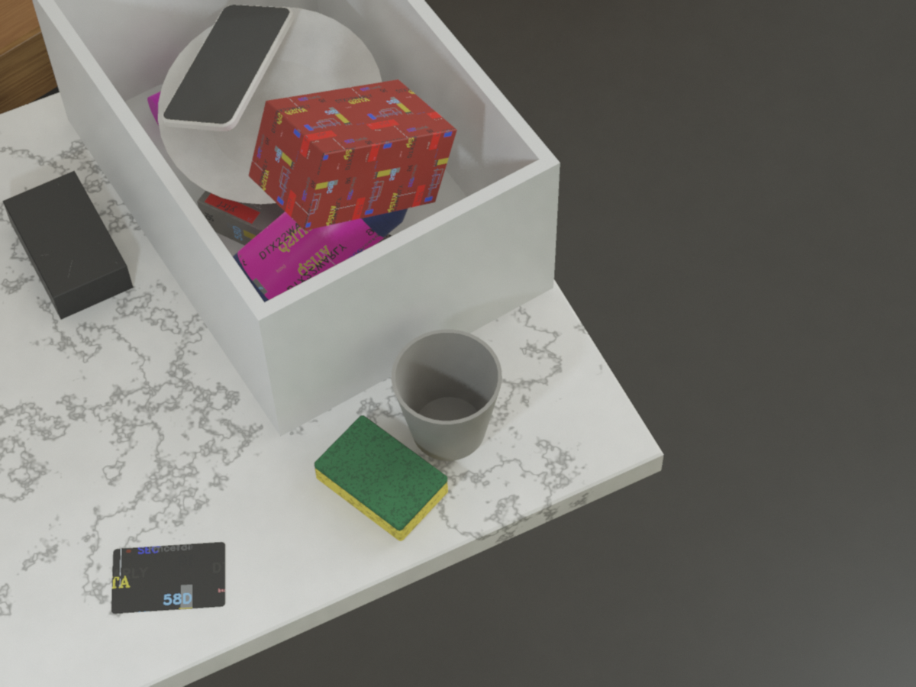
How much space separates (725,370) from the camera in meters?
2.554

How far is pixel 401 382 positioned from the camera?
146.0 cm

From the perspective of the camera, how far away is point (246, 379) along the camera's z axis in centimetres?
151.6

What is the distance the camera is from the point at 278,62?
163.0cm

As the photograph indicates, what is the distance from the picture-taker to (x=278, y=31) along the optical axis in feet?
5.206

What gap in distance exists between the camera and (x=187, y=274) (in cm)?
152.4

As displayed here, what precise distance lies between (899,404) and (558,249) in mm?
513

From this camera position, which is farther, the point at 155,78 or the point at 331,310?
the point at 155,78

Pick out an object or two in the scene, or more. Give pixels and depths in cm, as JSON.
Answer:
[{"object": "card", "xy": [169, 578], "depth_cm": 144.0}, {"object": "sponge", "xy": [381, 477], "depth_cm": 145.7}]

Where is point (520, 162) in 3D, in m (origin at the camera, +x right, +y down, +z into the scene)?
(0.049, -0.140, 1.471)

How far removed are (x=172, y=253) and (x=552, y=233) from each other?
0.308 m

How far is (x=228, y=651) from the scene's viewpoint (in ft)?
4.636

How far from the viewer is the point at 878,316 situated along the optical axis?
2596 mm

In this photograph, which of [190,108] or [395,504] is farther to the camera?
[190,108]

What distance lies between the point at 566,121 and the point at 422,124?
1.373 m

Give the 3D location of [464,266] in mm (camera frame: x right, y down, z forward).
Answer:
(5, -59, 1468)

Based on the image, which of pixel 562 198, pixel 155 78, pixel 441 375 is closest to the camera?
pixel 441 375

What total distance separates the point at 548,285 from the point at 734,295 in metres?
1.093
